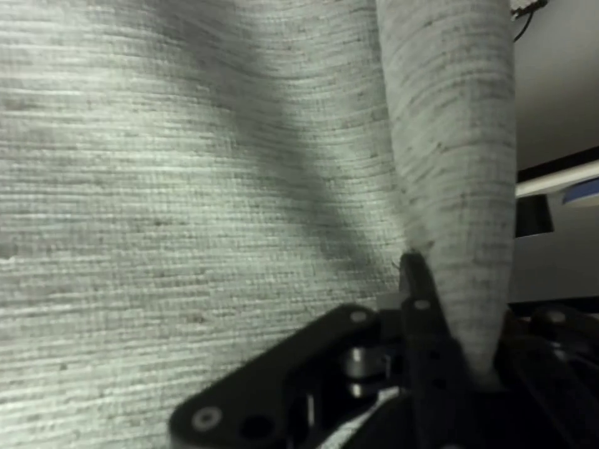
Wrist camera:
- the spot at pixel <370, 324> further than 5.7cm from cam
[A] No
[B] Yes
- B
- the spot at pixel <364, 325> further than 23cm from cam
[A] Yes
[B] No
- B
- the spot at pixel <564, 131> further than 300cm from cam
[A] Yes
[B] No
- B
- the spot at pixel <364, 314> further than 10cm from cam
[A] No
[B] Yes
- B
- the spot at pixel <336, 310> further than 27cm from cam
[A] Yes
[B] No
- B
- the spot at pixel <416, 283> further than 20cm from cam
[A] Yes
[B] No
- B
